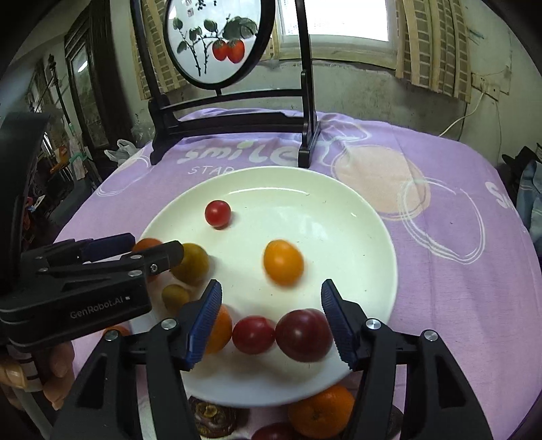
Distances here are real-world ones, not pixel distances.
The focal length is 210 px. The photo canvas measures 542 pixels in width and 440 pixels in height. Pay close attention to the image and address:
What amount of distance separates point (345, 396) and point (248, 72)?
40.2 centimetres

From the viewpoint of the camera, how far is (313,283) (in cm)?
17.9

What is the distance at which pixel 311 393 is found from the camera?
0.096m

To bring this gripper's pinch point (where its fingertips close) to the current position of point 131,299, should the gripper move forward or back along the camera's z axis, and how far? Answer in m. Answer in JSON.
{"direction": "back", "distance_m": 0.055}

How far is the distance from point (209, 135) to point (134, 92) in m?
1.219

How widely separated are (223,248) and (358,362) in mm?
180

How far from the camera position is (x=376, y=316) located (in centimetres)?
12.9

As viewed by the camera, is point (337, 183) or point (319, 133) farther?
point (319, 133)

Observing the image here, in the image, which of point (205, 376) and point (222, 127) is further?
point (222, 127)

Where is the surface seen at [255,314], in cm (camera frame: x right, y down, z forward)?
(-1.4, 7.1, 16.6)

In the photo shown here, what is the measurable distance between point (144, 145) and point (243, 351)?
1.508 meters

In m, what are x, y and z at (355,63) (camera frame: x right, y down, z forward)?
(0.351, -0.701, 0.612)

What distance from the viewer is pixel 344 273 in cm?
18.0

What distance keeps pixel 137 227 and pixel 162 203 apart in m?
0.056

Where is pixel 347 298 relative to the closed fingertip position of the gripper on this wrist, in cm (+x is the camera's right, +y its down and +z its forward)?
(6.3, 2.1, 3.5)

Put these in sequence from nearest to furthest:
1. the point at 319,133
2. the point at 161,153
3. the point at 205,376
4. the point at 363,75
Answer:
the point at 205,376
the point at 319,133
the point at 161,153
the point at 363,75

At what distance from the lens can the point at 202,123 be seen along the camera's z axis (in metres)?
0.388

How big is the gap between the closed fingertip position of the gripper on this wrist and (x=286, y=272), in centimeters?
3.5

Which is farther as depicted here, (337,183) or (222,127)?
(222,127)

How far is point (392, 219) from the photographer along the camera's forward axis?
21.7 cm

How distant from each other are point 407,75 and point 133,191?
926 millimetres

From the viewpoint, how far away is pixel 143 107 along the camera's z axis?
105.2cm

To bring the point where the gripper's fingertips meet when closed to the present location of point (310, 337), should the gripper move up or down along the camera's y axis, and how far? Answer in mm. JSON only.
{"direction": "down", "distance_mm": 30}

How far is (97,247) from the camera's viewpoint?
5.16 inches

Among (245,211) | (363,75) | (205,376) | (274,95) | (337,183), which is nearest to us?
(205,376)

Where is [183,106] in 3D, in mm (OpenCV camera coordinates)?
(-189, -266, 357)

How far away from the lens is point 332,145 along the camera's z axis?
0.341 meters
